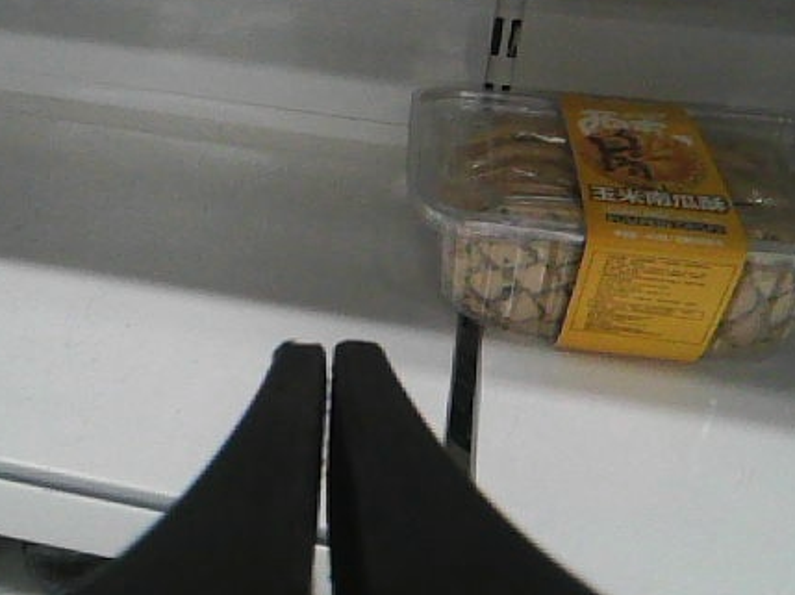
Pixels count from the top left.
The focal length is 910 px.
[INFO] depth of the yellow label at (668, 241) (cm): 42.9
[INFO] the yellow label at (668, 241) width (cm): 7.4
